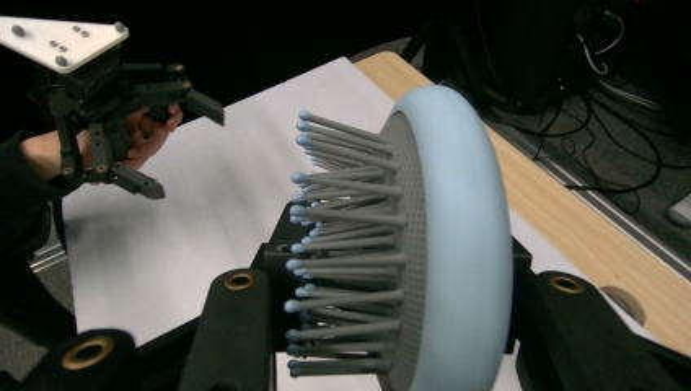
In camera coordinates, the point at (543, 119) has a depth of 147.6 cm.
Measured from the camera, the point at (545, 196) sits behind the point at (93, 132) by 17.2 cm.
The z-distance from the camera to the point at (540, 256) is 39.6 cm.
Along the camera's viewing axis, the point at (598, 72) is 134.0 cm out.
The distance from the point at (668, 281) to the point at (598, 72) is 126.3 cm.
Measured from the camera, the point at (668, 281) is 38.9 cm away.
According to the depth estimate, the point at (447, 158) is 6.6 cm from the camera.
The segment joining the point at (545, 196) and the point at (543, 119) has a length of 120.1 cm.
